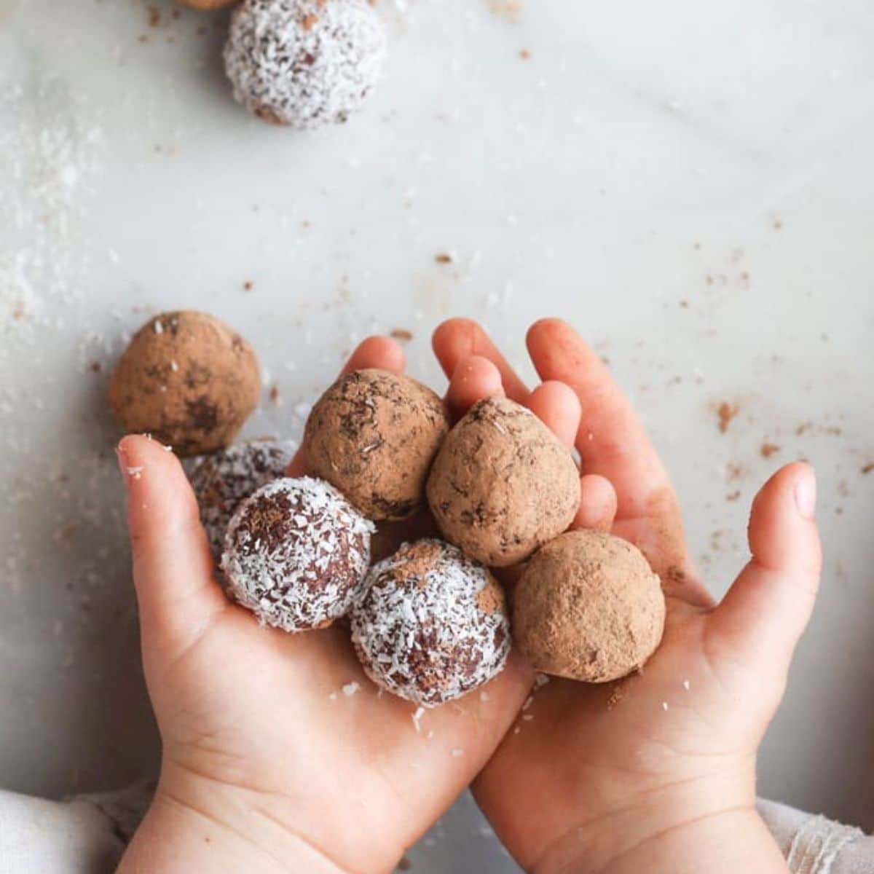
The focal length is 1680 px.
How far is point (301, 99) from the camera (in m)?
0.333
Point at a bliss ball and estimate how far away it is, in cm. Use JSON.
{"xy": [430, 624], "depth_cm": 27.7}
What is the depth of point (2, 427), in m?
0.349
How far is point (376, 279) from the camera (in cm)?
35.7
